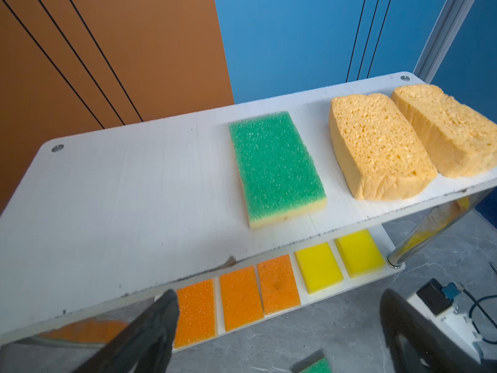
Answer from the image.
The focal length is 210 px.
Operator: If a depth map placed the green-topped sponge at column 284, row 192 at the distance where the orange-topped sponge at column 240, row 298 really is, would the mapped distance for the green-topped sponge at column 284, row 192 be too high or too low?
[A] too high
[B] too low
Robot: A
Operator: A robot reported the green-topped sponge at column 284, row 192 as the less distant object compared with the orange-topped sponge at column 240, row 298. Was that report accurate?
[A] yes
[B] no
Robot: A
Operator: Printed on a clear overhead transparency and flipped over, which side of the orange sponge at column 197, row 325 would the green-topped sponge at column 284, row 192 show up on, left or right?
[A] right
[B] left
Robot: B
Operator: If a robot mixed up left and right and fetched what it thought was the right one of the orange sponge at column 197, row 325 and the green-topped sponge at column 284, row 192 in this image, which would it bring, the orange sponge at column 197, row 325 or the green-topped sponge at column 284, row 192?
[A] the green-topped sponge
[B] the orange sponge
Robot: B
